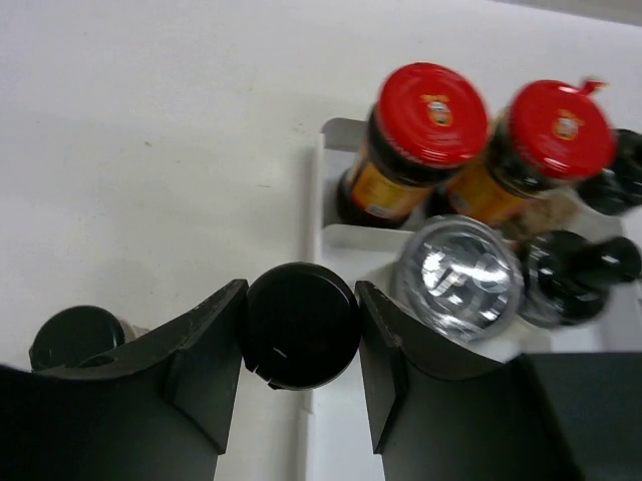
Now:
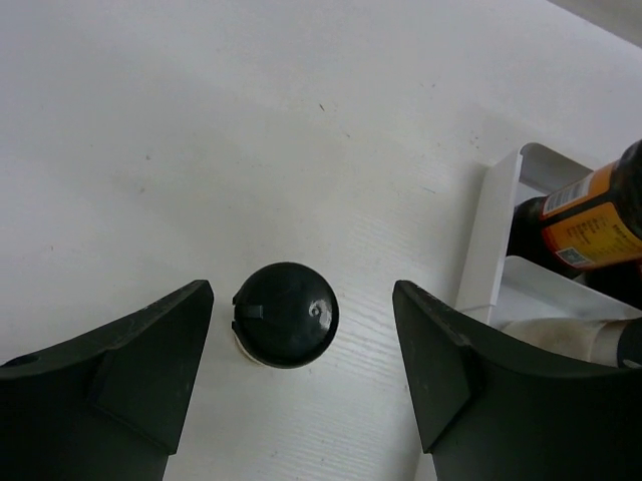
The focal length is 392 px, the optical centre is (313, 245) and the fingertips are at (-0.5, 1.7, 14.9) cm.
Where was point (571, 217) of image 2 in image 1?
[358, 181]
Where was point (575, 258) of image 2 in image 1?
[379, 210]
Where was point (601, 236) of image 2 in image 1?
[380, 191]
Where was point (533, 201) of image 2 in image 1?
[346, 171]
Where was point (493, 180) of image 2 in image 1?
[314, 161]
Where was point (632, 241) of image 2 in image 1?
[397, 188]
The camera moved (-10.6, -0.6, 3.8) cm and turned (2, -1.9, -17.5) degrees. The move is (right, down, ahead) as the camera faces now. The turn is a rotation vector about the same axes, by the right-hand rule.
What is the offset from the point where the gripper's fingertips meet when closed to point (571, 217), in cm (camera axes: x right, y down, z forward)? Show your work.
Match in image 1: (358, 181)
Lens distortion: small
With the camera's turn undone = (358, 181) rotated by (-2, 1.9, 17.5) degrees = (386, 213)
Parallax in x = 386 - 571 = -185 px
Pixels from centre = 386 - 313 = 73 px
Depth = (focal length * move right - pixels from centre * move ahead) / parallax = (392 * (-10.6) - 73 * 3.8) / (-185) = (-4155.2 - 277.4) / (-185) = -4432.6 / (-185) = 24.0 cm
Right of the camera ~ 16.0 cm
Down from the camera ~ -1.7 cm
Offset = (right, down, depth) - fingertips = (16.0, -1.7, 24.0) - (-0.5, 1.7, 14.9) = (16.5, -3.4, 9.1) cm
Between the fingers? no
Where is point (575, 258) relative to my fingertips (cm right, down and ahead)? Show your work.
Match in image 1: (379, 210)
Lens distortion: small
With the camera's turn undone = (379, 210) rotated by (-2, 1.9, 17.5) degrees = (398, 247)
Parallax in x = 398 - 575 = -177 px
Pixels from centre = 398 - 313 = 85 px
Depth = (focal length * move right - pixels from centre * move ahead) / parallax = (392 * (-10.6) - 85 * 3.8) / (-177) = (-4155.2 - 323) / (-177) = -4478.2 / (-177) = 25.3 cm
Right of the camera ~ 17.1 cm
Down from the camera ~ 0.8 cm
Offset = (right, down, depth) - fingertips = (17.1, 0.8, 25.3) - (-0.5, 1.7, 14.9) = (17.6, -0.9, 10.4) cm
Between the fingers? no
